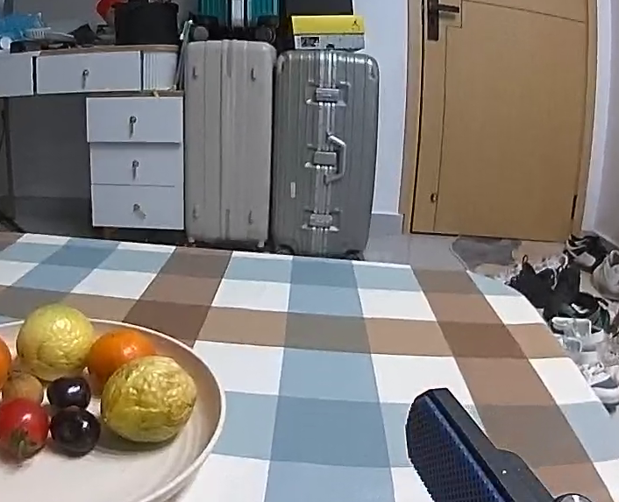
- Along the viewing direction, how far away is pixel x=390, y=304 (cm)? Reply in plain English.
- In this image, the depth of pixel x=390, y=304 is roughly 50.4cm.
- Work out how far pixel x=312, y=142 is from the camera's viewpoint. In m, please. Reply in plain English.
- Seen from the camera, pixel x=312, y=142 lies at a depth of 1.966m.
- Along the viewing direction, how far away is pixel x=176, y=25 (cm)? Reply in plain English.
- The depth of pixel x=176, y=25 is 195.5cm.
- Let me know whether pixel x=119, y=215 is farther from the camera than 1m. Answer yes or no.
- Yes
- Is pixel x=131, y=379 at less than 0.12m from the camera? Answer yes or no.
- No
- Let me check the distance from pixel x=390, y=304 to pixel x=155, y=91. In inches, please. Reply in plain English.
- The actual distance between pixel x=390, y=304 and pixel x=155, y=91 is close to 66.8in.
